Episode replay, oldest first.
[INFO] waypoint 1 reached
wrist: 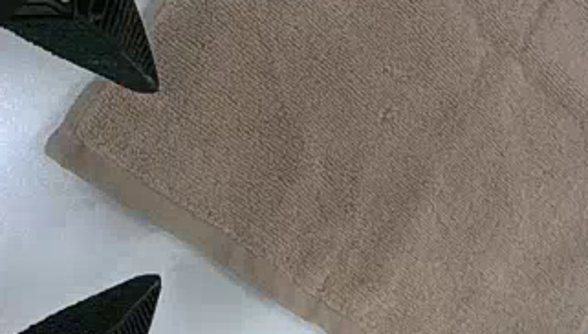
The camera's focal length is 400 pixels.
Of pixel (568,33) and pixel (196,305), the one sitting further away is pixel (568,33).
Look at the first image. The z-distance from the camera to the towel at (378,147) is 221 mm.
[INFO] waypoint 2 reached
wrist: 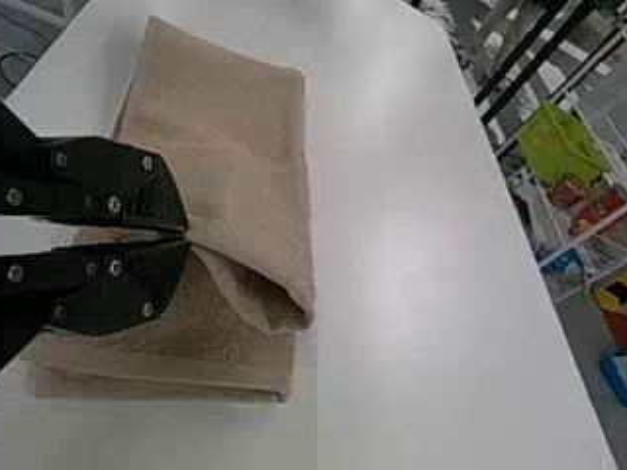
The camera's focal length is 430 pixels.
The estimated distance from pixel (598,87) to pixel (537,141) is 834 mm.
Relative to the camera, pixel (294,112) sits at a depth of 465 mm.
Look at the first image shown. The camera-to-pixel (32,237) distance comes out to 190 mm.
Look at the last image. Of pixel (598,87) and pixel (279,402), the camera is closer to pixel (279,402).
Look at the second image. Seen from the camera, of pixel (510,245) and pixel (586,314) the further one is pixel (586,314).
